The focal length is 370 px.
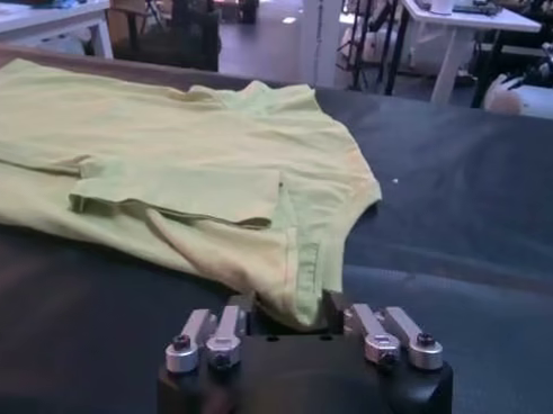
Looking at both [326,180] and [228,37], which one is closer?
[326,180]

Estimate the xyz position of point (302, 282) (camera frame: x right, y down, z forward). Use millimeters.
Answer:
(18, 52, 254)

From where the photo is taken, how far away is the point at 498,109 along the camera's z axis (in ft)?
8.058

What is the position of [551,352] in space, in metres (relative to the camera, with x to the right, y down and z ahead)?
(0.167, 0.088, 0.222)

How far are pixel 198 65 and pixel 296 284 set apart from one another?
194.6 cm

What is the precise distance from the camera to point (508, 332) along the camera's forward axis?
0.233m

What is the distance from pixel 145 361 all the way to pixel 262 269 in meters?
0.091

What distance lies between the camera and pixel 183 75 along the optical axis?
591mm

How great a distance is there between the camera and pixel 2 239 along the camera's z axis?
27.7 cm

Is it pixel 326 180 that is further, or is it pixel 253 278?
pixel 326 180

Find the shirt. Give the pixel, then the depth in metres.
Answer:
[137,169], 0.334 metres

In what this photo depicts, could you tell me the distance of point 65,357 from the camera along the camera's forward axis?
20.4 cm

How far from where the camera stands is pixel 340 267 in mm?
260

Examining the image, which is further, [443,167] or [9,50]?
[9,50]

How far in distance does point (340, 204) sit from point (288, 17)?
5.329 meters

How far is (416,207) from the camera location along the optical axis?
337 mm

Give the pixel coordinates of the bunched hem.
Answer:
[300,295]

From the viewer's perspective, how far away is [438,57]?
3.226 m

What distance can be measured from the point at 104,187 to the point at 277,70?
3.149 m
